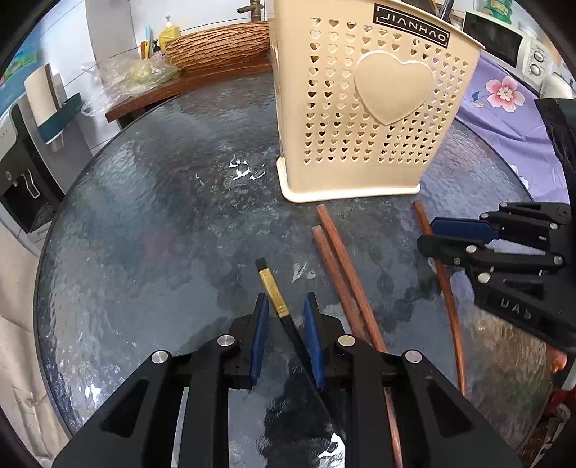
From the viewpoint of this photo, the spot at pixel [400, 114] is 109 mm away.
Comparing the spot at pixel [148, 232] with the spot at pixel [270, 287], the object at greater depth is the spot at pixel [148, 232].
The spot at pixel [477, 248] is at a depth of 96 mm.
